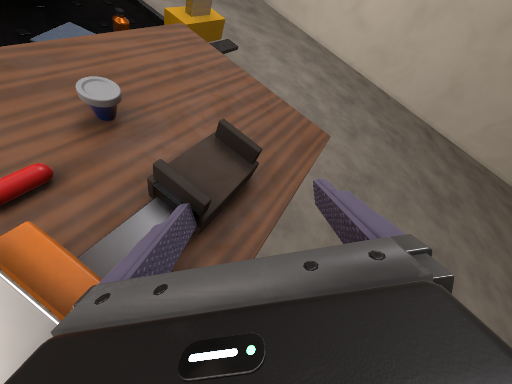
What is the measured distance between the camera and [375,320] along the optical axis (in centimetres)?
4.5

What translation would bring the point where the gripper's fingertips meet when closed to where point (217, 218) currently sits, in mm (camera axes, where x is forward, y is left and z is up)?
(53, 42, -20)

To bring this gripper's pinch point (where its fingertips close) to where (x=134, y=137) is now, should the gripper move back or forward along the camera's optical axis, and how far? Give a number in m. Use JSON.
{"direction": "forward", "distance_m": 0.067}

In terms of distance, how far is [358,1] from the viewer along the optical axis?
2799 mm

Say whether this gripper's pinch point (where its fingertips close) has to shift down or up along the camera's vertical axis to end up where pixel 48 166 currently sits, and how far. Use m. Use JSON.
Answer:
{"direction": "up", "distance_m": 0.034}

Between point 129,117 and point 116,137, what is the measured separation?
0.038 m

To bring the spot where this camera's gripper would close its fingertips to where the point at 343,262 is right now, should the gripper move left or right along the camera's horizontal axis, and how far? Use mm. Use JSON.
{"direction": "right", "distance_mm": 30}

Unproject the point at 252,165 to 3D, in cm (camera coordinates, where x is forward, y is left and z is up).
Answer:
(25.3, 0.4, 3.3)

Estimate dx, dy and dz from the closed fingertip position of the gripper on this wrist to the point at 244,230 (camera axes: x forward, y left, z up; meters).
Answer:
(0.058, 0.011, -0.035)

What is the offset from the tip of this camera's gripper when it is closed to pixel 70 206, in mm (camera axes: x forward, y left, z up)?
(5, 170, -3)

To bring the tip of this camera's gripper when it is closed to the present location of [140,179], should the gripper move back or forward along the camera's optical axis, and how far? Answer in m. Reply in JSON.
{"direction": "forward", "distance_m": 0.043}

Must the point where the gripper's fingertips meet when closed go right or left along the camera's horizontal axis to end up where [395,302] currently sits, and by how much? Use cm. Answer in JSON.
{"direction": "right", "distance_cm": 3.6}

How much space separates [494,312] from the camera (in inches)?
60.95

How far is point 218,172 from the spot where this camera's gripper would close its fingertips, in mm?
67

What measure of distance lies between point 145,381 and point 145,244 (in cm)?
9.2

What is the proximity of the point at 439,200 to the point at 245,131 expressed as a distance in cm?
262.4

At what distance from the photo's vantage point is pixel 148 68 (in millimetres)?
325

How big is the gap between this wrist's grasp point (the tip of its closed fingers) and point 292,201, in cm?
121.1

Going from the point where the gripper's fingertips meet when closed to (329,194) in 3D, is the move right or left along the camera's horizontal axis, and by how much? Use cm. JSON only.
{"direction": "right", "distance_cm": 5.4}

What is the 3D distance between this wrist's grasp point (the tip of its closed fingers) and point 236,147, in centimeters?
9.1
